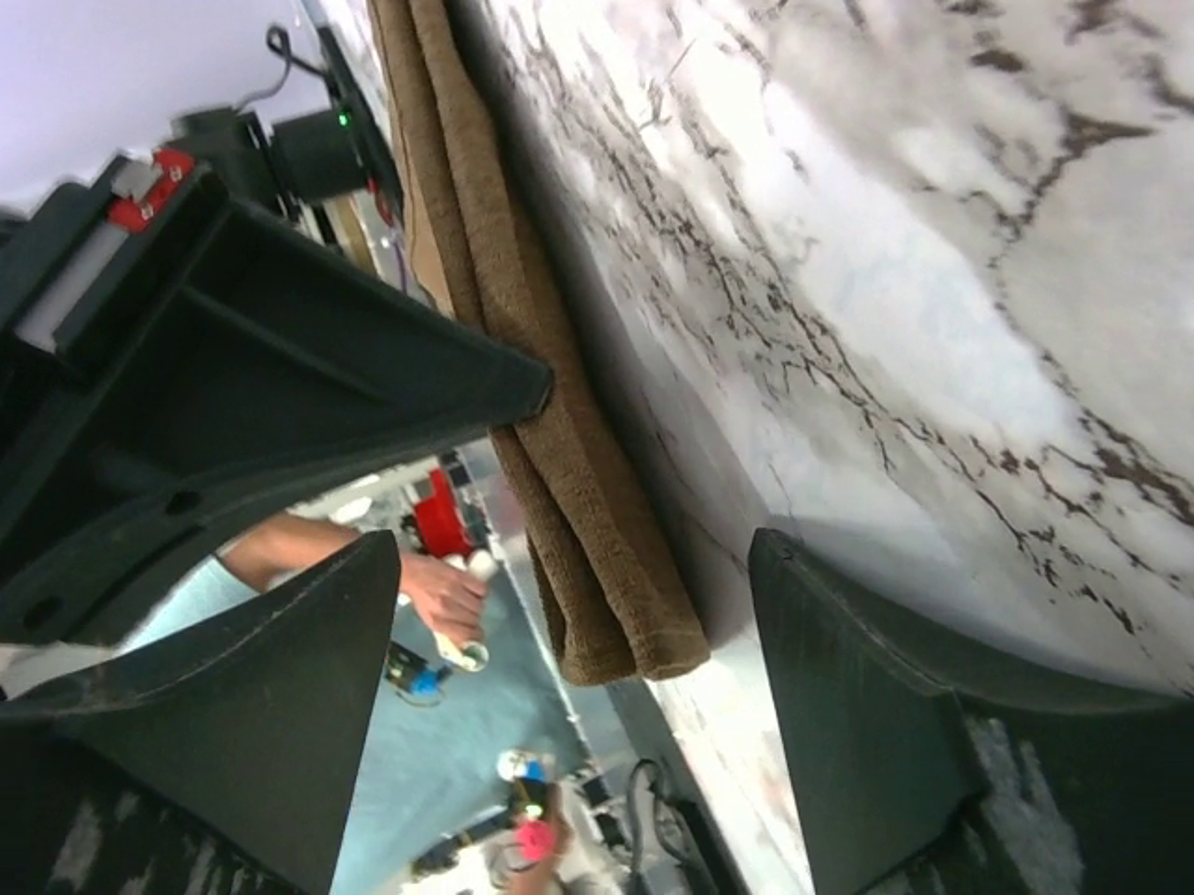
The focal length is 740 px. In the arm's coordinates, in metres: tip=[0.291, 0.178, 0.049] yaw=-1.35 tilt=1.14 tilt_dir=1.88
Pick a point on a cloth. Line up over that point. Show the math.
Cloth: pixel (620, 614)
Spot straight below the gripper: (730, 481)
Gap right in the image: about 0.012 m (measured parallel to the ground, though from here the point appears left of the landing spot)
Gap up in the image: about -0.015 m
Image right, in the arm's axes = (cos(yaw), sin(yaw)) = (cos(-1.35), sin(-1.35)) = (0.219, -0.976)
Image up, in the arm's axes = (-sin(yaw), cos(yaw)) = (0.976, 0.219)
Move = gap right * image right + gap up * image up = 0.012 * (0.219, -0.976) + (-0.015) * (0.976, 0.219) = (-0.012, -0.015) m
Goal = tip + move = (0.291, 0.178) + (-0.012, -0.015) = (0.279, 0.163) m
Length of the move = sqrt((-0.012)^2 + (-0.015)^2) = 0.019 m
Lined up before the move (within 0.02 m)? 0.019 < 0.02, so yes
